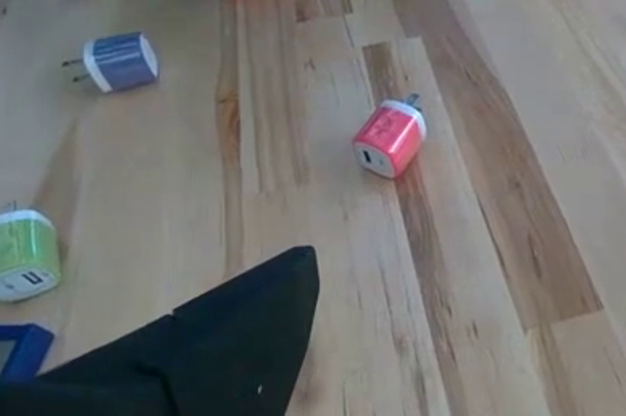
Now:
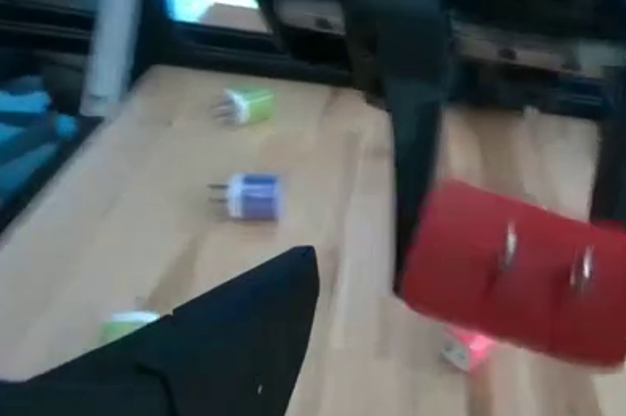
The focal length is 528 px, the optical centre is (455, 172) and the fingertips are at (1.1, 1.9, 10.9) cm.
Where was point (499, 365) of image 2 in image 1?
[426, 161]
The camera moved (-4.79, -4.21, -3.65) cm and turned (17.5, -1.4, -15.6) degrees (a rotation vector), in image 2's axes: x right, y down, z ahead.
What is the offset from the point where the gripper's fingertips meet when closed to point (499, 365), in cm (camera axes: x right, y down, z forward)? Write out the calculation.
Match in image 1: (426, 161)
Lens distortion: small
Without the rotation = (426, 161) rotated by (-17.5, 1.4, 15.6) degrees = (420, 318)
Shift in x = 420 - 499 = -79 px
Pixels from centre = 420 - 455 = -35 px
Depth = (focal length × move right - pixels from centre × move ahead) / shift = (528 × (-4.79) - (-35) × (-3.65)) / (-79) = (-2529.12 - 127.75) / (-79) = -2656.87 / (-79) = 33.6 cm
Right of the camera = (x - centre x) × depth / focal length = (499 - 455) × 33.6 / 528 = 2.8 cm
Down from the camera = (y - centre y) × depth / focal length = (365 - 172) × 33.6 / 528 = 12.3 cm
From the fingertips = (right, down, depth) - fingertips = (2.8, 12.3, 33.6) - (1.1, 1.9, 10.9) = (1.7, 10.4, 22.7) cm
Would closing now pinch that exact spot? no
